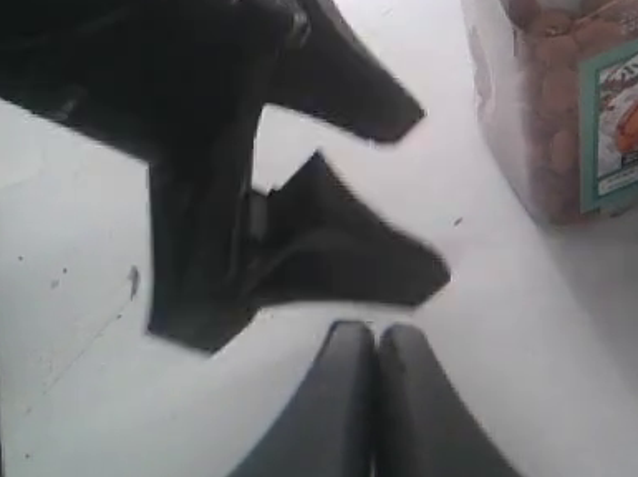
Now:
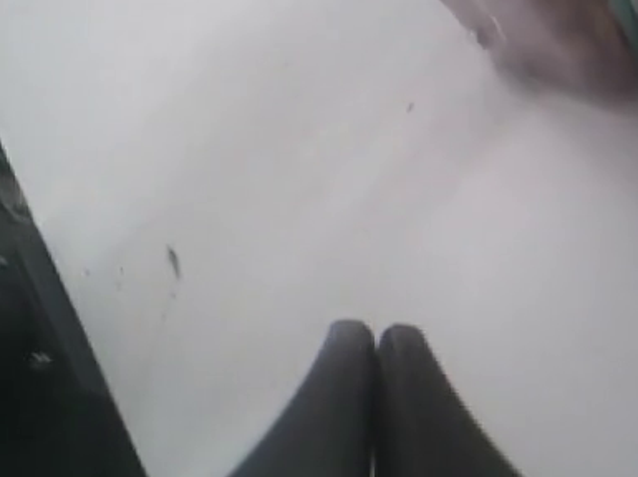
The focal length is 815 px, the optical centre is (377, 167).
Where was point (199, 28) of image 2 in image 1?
hidden
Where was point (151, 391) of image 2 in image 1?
[55, 413]
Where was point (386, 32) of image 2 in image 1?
[444, 132]
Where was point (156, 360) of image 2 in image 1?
[73, 380]
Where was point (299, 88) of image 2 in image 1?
[333, 153]
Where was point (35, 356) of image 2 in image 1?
out of view
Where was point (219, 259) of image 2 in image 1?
hidden
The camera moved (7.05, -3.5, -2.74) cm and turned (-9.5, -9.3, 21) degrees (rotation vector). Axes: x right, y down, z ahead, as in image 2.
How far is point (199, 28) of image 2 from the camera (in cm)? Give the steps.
In image 1: hidden, so can't triangulate
Depth by eye ≈ 48.3 cm
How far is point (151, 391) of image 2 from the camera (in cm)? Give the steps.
In image 1: (55, 413)
Lens distortion: small
Without the rotation = (55, 413) rotated by (9.5, 9.3, -21) degrees = (283, 334)
Shift in x = 283 - 151 = 132 px
Pixels from centre = 283 - 377 = -94 px
Depth = (focal length × move right - pixels from centre × move ahead) / shift = (815 × 7.05 - (-94) × (-2.74)) / 132 = (5745.75 - 257.56) / 132 = 5488.19 / 132 = 41.6 cm
